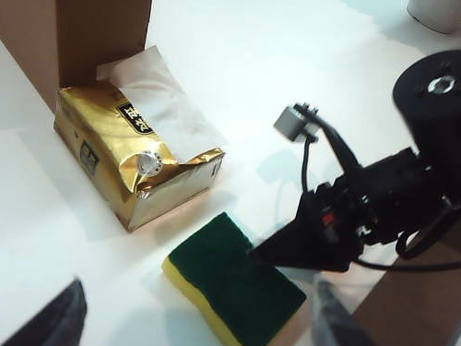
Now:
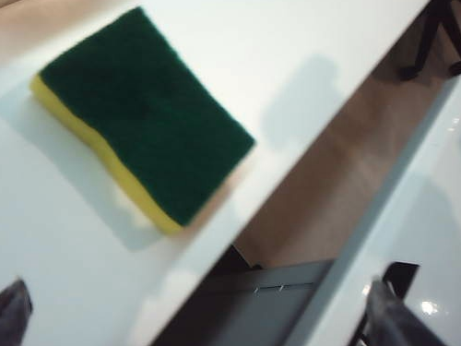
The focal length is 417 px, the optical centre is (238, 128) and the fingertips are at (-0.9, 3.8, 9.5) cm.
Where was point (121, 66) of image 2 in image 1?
[213, 248]
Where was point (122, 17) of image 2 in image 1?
[213, 219]
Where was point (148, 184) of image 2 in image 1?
[231, 324]
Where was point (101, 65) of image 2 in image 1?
[202, 248]
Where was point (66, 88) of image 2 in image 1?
[183, 264]
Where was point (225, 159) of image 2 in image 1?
[285, 308]
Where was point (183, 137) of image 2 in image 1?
[254, 292]
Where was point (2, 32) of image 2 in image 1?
[148, 236]
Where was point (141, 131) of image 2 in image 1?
[225, 289]
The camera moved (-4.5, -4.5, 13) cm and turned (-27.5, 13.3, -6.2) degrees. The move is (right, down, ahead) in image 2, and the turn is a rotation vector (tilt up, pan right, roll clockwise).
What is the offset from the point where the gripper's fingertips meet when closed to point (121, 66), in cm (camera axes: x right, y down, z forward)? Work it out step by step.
In image 1: (213, 248)
Lens distortion: small
With the camera's turn undone = (213, 248) rotated by (27.5, -13.3, 6.2) degrees = (110, 35)
Shift in y = 35 − 66 = -31 px
Pixels from centre = 35 − 128 = -93 px
Depth = (focal length × move down − pixels from centre × move ahead) ÷ shift = (417 × (-4.5) − (-93) × 13) ÷ (-31) = (-1876.5 − (-1209)) ÷ (-31) = -667.5 ÷ (-31) = 21.5 cm
Right of the camera = (x − centre x) × depth ÷ focal length = (121 − 238) × 21.5 ÷ 417 = -6.0 cm
Down from the camera = (y − centre y) × depth ÷ focal length = (66 − 128) × 21.5 ÷ 417 = -3.2 cm
Offset = (right, down, depth) − fingertips = (-6.0, -3.2, 21.5) − (-0.9, 3.8, 9.5) = (-5.1, -7.0, 12.0) cm
Is that point where the fingertips would close? no
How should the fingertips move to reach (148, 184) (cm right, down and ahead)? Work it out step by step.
In image 1: (231, 324)
Lens distortion: small
With the camera's turn undone = (231, 324) rotated by (27.5, -13.3, 6.2) degrees = (126, 106)
Shift in y = 106 − 184 = -78 px
Pixels from centre = 106 − 128 = -22 px
Depth = (focal length × move down − pixels from centre × move ahead) ÷ shift = (417 × (-4.5) − (-22) × 13) ÷ (-78) = (-1876.5 − (-286)) ÷ (-78) = -1590.5 ÷ (-78) = 20.4 cm
Right of the camera = (x − centre x) × depth ÷ focal length = (148 − 238) × 20.4 ÷ 417 = -4.4 cm
Down from the camera = (y − centre y) × depth ÷ focal length = (184 − 128) × 20.4 ÷ 417 = 2.7 cm
Offset = (right, down, depth) − fingertips = (-4.4, 2.7, 20.4) − (-0.9, 3.8, 9.5) = (-3.5, -1.1, 10.9) cm
Is that point where the fingertips would close? no
